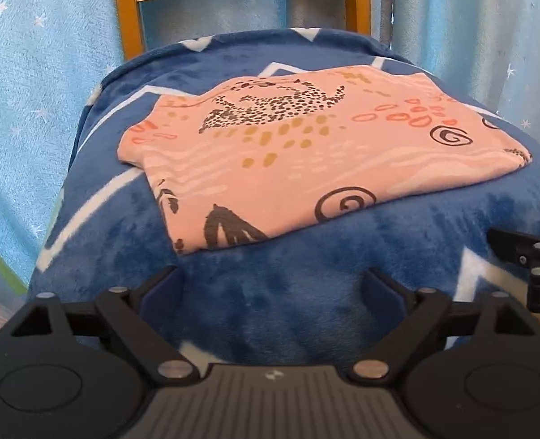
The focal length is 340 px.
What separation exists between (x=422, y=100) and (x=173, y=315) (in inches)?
10.01

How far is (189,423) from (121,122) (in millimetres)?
291

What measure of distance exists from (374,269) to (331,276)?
0.021 m

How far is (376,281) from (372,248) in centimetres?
3.3

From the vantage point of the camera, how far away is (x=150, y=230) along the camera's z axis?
0.547 feet

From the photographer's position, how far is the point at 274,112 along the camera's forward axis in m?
0.236

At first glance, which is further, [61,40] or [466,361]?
[61,40]

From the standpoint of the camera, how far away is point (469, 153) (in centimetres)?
18.6

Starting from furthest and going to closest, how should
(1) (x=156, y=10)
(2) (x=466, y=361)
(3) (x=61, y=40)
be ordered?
1. (1) (x=156, y=10)
2. (3) (x=61, y=40)
3. (2) (x=466, y=361)

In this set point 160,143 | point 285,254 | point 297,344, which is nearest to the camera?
point 297,344

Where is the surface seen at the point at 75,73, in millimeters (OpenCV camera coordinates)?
(-274, -198, 370)

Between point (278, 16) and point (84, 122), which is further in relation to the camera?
point (278, 16)

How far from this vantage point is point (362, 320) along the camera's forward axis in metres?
0.132

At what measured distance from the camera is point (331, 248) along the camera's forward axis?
5.98 inches

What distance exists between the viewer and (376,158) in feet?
0.598

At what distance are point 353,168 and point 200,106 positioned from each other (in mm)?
152

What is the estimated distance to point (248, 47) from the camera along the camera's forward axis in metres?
0.381

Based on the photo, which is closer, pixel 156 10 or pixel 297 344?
pixel 297 344

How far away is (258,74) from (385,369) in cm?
34.0

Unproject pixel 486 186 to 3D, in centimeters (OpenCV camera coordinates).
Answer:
(13.7, -1.8, 17.6)

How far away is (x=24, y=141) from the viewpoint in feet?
1.229

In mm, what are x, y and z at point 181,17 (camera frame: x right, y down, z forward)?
(-131, -289, 400)

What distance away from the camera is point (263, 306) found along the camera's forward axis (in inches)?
5.43
